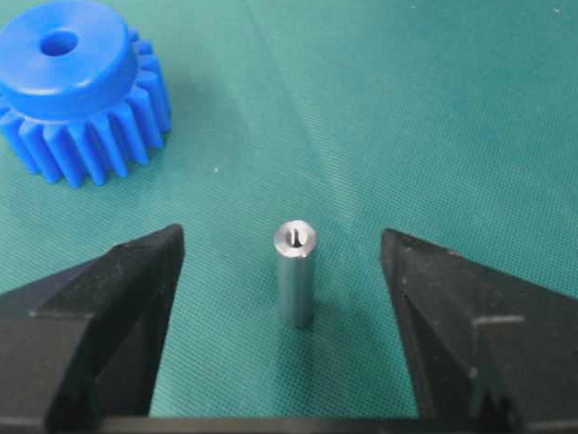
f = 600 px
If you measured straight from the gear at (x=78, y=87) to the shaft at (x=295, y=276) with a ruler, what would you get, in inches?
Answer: The shaft at (x=295, y=276) lies at a distance from the gear at (x=78, y=87) of about 3.9 in.
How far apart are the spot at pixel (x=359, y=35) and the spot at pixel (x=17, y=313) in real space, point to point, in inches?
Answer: Taking depth into account, the spot at pixel (x=359, y=35) and the spot at pixel (x=17, y=313) are 8.7 in apart.
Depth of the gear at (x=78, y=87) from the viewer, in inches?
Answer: The camera sees the gear at (x=78, y=87) at a depth of 8.0 in.
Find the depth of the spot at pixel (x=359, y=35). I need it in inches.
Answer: The estimated depth of the spot at pixel (x=359, y=35) from the camera is 10.9 in.
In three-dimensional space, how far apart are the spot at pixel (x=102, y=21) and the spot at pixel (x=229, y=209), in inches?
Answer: The actual distance between the spot at pixel (x=102, y=21) and the spot at pixel (x=229, y=209) is close to 3.2 in.
